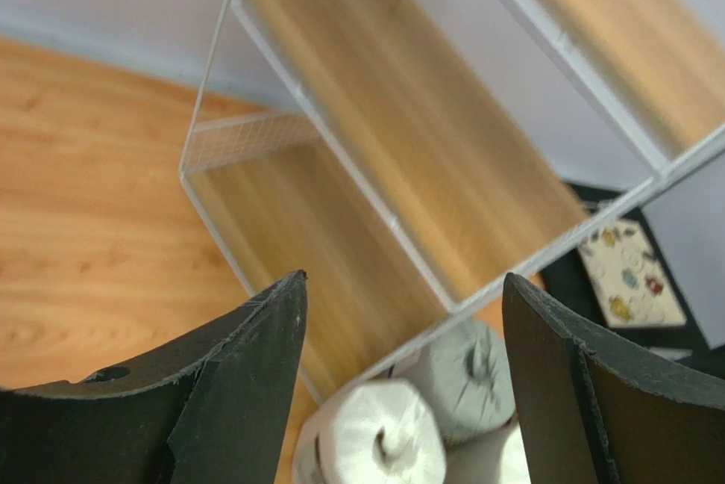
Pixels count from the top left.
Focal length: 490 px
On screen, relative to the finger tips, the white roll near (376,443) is lower.
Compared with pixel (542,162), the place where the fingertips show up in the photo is lower.
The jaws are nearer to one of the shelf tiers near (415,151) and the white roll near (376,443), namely the shelf tiers.
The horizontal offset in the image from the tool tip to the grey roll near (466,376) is 0.055 meters right.
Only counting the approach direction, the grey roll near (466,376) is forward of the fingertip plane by 0.097 meters.
